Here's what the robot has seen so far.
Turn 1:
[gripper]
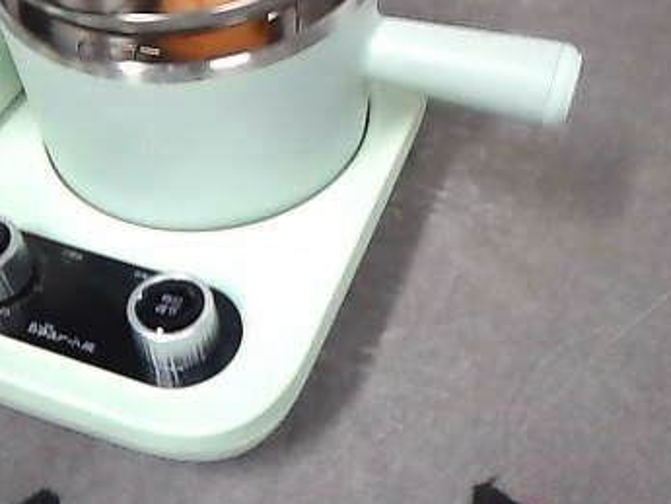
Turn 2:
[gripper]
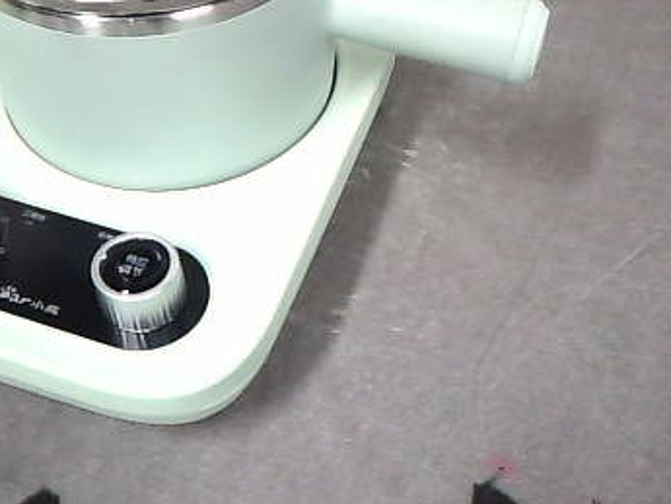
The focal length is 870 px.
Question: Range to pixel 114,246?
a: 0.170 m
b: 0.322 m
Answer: b

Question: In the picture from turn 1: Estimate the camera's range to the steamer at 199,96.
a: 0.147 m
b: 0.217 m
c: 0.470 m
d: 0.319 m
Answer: d

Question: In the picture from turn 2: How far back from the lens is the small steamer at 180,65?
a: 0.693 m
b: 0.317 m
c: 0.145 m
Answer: b

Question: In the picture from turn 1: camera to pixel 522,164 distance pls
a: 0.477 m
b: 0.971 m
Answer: a

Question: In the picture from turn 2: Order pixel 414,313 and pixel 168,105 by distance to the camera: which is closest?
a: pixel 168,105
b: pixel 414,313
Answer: a

